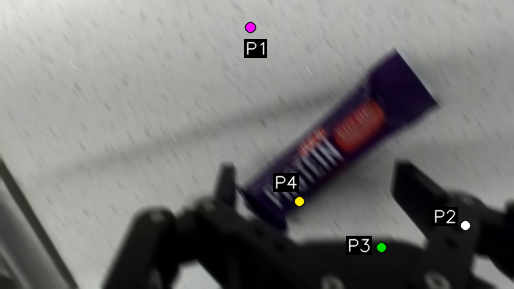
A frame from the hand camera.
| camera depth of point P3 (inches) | 3.6 |
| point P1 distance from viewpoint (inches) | 7.2 |
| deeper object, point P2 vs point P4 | point P4 |
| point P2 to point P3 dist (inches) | 1.0 |
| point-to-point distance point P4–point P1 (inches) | 4.7 |
